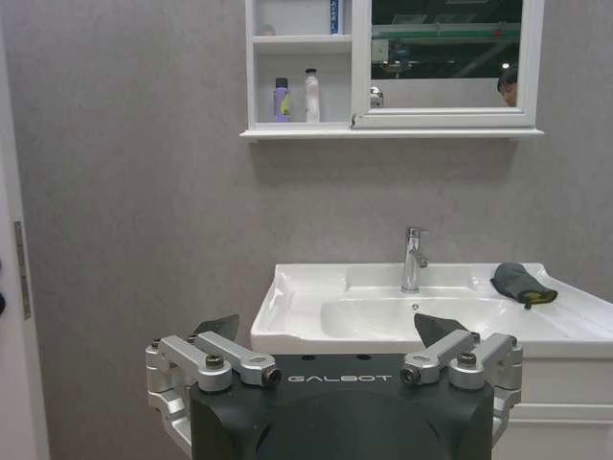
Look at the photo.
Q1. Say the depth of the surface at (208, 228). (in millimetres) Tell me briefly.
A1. The surface at (208, 228) sits 1098 mm from the camera.

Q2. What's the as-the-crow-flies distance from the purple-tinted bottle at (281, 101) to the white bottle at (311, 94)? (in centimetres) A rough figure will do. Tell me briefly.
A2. Between the purple-tinted bottle at (281, 101) and the white bottle at (311, 94), the distance is 8 cm.

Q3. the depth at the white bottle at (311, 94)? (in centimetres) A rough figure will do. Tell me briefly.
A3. Seen from the camera, the white bottle at (311, 94) lies at a depth of 98 cm.

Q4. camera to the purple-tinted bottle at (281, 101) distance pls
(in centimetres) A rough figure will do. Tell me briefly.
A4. In camera coordinates, the purple-tinted bottle at (281, 101) has a depth of 97 cm.

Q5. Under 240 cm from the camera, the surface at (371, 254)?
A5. Yes.

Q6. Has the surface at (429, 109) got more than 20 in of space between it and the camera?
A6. Yes.

